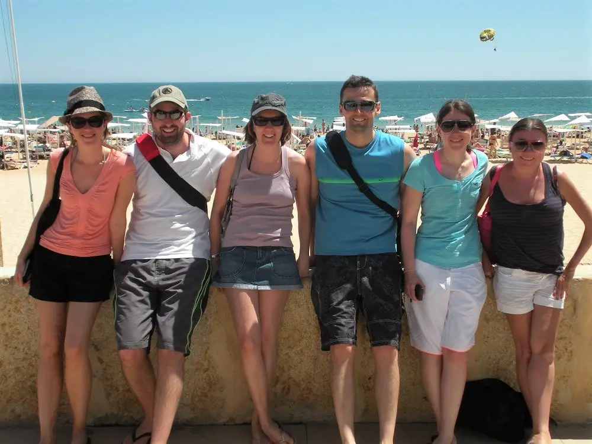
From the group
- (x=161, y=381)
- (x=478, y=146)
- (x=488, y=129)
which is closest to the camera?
(x=161, y=381)

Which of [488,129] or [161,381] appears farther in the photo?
[488,129]

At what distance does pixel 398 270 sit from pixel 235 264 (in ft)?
2.71

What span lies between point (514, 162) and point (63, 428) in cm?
272

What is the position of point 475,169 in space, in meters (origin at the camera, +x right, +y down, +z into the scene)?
(0.93, -0.27, 2.87)

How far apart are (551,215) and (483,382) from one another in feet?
3.16

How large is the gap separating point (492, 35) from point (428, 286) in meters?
44.8

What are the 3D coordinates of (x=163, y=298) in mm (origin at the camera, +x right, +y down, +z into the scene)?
(-646, 371, 2723)

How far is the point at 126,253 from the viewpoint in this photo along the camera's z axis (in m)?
2.78

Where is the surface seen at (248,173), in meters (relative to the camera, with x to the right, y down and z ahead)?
(-0.25, -0.26, 2.92)

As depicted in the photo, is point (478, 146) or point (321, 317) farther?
point (478, 146)

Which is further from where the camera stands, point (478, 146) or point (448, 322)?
point (478, 146)

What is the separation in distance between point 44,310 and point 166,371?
662mm

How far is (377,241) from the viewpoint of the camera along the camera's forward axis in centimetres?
288

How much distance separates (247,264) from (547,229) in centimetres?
148

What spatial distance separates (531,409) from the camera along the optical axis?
2787 mm

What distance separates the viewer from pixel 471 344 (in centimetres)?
273

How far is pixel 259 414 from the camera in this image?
2.78 m

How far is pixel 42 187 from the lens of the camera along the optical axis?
15.6m

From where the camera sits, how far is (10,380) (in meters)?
2.94

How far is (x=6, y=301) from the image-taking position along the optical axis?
2855mm

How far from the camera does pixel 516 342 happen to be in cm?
286

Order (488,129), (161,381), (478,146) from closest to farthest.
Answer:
(161,381) < (478,146) < (488,129)
